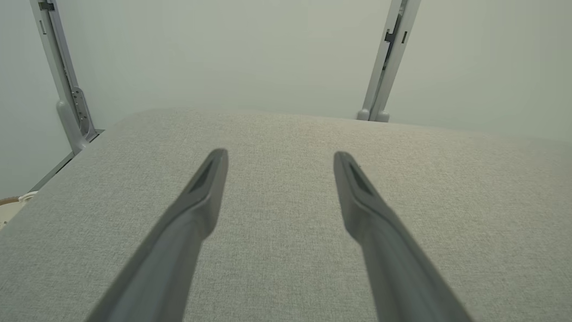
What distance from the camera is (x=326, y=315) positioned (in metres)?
0.234

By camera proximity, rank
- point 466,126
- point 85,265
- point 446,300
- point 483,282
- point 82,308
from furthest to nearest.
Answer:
point 466,126 > point 483,282 > point 85,265 > point 82,308 > point 446,300

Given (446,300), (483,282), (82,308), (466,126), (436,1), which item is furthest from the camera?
(466,126)

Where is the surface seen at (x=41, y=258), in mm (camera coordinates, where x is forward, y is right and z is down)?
(238, -234, 94)

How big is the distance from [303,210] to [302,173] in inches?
2.55

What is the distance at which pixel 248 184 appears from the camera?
338mm

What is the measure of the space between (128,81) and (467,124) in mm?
1176

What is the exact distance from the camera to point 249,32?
761 mm

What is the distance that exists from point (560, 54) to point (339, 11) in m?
0.720

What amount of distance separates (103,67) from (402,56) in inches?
37.41

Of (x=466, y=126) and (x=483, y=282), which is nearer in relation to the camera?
(x=483, y=282)

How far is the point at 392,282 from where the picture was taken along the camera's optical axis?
6.4cm

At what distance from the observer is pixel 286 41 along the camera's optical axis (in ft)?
2.563

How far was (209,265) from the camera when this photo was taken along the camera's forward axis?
0.826 feet

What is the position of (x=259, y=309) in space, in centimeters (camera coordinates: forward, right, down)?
(23.0, -2.3, 12.6)

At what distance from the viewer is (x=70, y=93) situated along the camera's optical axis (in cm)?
79.2

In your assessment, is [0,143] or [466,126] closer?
[0,143]

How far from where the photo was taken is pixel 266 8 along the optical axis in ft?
2.383

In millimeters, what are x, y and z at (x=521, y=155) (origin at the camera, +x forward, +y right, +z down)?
(493, 431, -10)

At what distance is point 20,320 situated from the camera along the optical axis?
0.196 meters

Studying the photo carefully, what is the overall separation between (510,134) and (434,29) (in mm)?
511

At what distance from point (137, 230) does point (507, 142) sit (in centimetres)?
66.8
